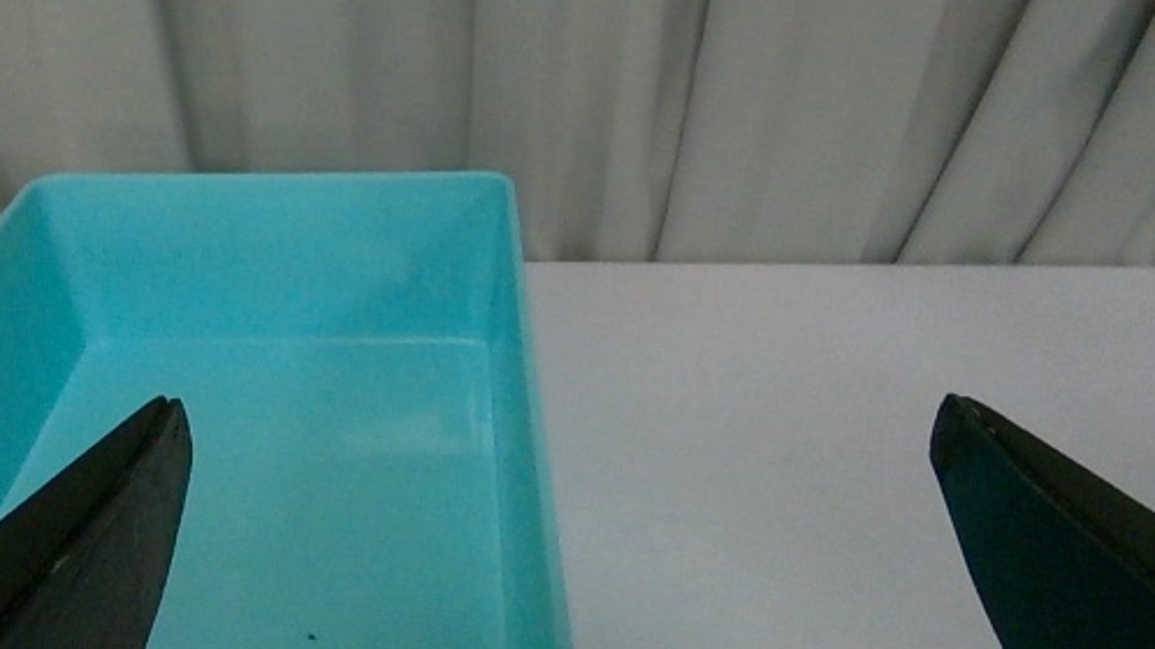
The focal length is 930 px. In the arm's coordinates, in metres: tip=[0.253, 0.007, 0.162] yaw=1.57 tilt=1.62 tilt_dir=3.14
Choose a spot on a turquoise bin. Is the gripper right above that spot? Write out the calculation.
Turquoise bin: at (522, 409)
Spot straight below the gripper: below the image
Error right in the image ≈ 0.019 m
Error up in the image ≈ 0.189 m
Image right, in the arm's axes = (cos(yaw), sin(yaw)) = (cos(1.57), sin(1.57)) = (0.001, 1.000)
Image up, in the arm's axes = (-sin(yaw), cos(yaw)) = (-1.000, 0.001)
Move = error right · image right + error up · image up = 0.019 · (0.001, 1.000) + 0.189 · (-1.000, 0.001) = (-0.189, 0.019) m
Goal = tip + move = (0.253, 0.007) + (-0.189, 0.019) = (0.064, 0.026) m
Distance to move = √((-0.189)² + 0.019²) = 0.190 m
Lined up (within 0.02 m)? 0.190 ≥ 0.02, so no
